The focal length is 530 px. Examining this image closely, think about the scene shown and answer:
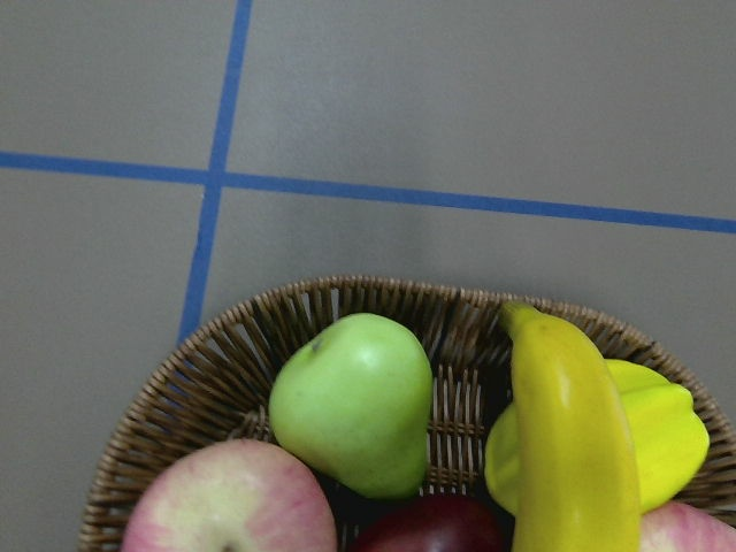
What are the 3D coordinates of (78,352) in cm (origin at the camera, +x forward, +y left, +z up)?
(28.0, 15.3, -4.2)

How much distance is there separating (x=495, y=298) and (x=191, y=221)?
178mm

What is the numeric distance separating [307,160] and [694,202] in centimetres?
26.2

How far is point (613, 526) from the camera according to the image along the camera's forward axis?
0.512ft

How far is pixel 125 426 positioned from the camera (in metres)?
0.232

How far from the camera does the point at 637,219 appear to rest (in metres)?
0.350

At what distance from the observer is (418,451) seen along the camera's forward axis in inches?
9.27

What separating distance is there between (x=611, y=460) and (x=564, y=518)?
0.023 metres

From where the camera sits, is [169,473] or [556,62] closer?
[169,473]

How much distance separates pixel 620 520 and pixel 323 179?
0.240 m

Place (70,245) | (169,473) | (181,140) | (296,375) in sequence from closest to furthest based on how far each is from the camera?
(169,473), (296,375), (70,245), (181,140)

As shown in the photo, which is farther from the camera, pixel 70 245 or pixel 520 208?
pixel 520 208

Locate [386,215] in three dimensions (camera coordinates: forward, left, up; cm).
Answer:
(32.7, -1.2, 3.6)

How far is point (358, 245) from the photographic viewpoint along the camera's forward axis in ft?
1.046

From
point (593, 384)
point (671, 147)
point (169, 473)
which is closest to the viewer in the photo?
point (593, 384)

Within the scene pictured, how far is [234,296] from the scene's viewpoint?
30.0cm

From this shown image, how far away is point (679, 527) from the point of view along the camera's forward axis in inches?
8.55

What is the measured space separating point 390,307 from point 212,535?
131 millimetres

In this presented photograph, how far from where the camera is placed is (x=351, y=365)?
8.77 inches

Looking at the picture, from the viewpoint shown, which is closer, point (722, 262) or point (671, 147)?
point (722, 262)

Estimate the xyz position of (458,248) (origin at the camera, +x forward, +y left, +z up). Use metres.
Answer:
(0.327, -0.055, 0.015)

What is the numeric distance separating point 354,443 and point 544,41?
32.1 cm

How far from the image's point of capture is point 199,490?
0.194 m
